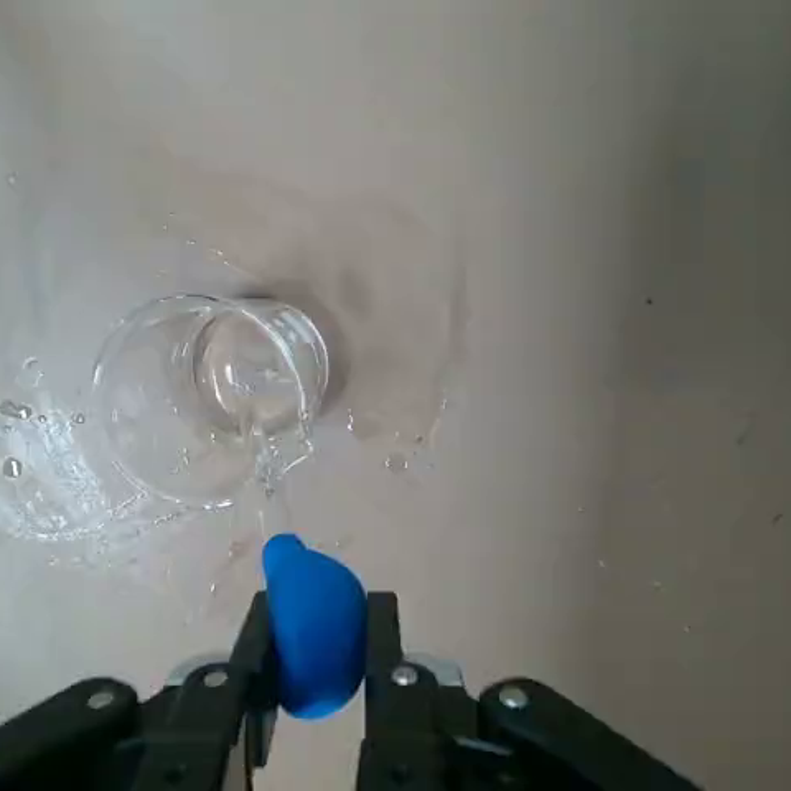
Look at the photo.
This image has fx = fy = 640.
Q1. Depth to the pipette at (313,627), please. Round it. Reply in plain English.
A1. The distance between the lens and the pipette at (313,627) is 0.13 metres.

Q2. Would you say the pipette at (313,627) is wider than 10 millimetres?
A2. Yes

